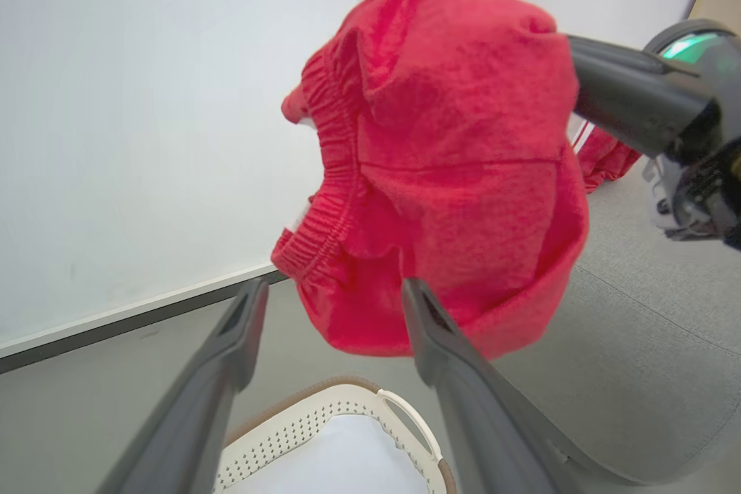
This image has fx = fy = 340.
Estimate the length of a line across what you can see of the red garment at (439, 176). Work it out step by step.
Actual size ≈ 9.3 cm
Edges: (324, 174), (581, 180)
Apparent size = √((581 − 324)² + (180 − 174)²) = 257 px
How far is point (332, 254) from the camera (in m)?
0.15
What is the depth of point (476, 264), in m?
0.12
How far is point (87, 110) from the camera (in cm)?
51.2
